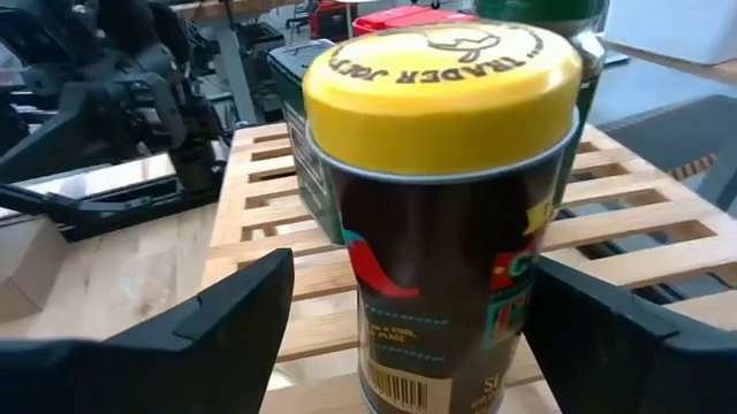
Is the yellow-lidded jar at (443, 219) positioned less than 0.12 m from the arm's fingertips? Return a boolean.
true
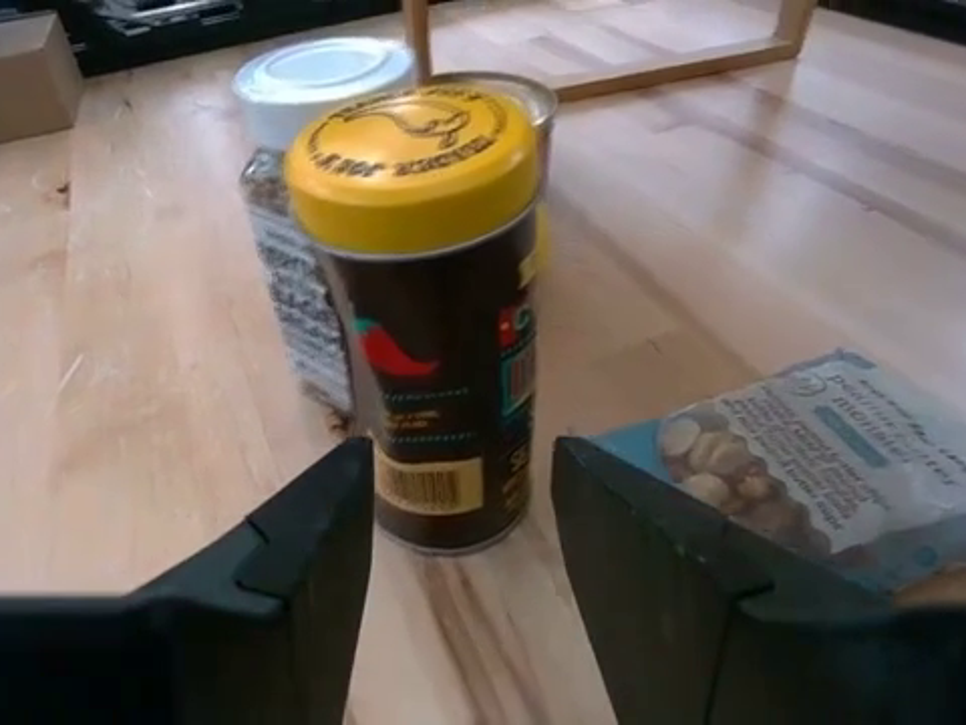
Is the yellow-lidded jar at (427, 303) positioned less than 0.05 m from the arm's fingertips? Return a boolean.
true
